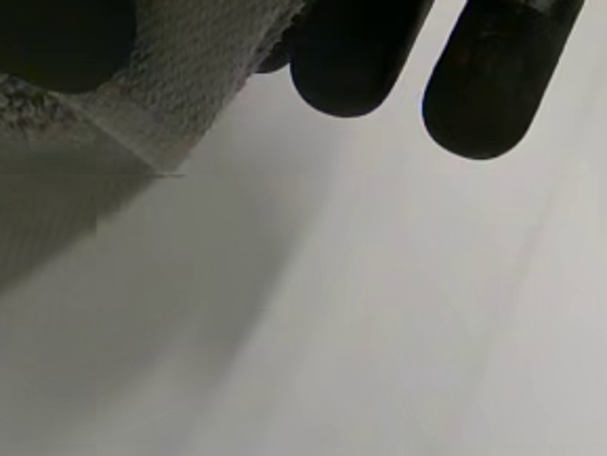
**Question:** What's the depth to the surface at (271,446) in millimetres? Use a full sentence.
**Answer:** Relative to the camera, the surface at (271,446) sits at a depth of 205 millimetres.

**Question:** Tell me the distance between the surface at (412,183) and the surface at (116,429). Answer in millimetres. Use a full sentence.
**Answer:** The estimated distance from the surface at (116,429) to the surface at (412,183) is 134 millimetres.

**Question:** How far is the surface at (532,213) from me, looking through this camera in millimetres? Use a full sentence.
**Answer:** Relative to the camera, the surface at (532,213) sits at a depth of 311 millimetres.

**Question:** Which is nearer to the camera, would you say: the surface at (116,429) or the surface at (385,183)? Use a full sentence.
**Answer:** Between the surface at (385,183) and the surface at (116,429), the nearer to the camera turns out to be the surface at (116,429).

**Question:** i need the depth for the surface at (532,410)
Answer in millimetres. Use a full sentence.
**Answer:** From where the picture was taken, the surface at (532,410) is about 272 millimetres away.

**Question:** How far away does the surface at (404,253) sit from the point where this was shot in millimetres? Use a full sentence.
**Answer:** Measured from the camera, the surface at (404,253) is 260 millimetres away.

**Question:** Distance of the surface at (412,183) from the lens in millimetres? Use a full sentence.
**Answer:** The surface at (412,183) sits 274 millimetres from the camera.

